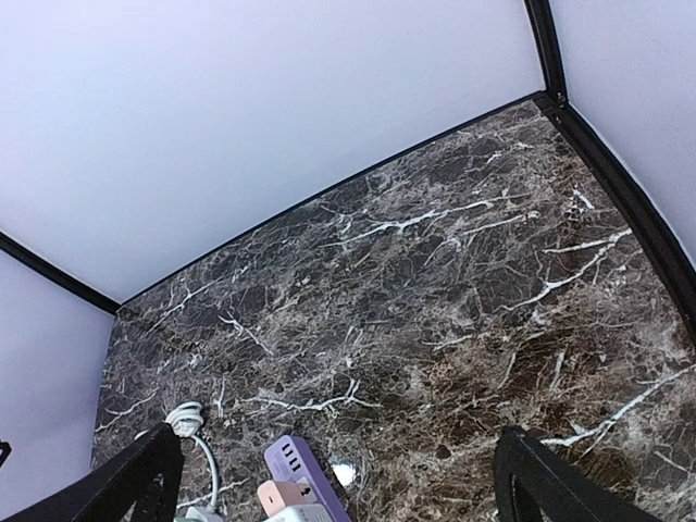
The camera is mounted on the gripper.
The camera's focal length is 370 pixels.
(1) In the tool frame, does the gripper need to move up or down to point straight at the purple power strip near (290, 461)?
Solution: down
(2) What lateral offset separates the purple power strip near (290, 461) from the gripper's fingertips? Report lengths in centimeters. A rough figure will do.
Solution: left 6
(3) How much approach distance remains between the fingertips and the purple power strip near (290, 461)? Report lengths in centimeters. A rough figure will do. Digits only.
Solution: 20
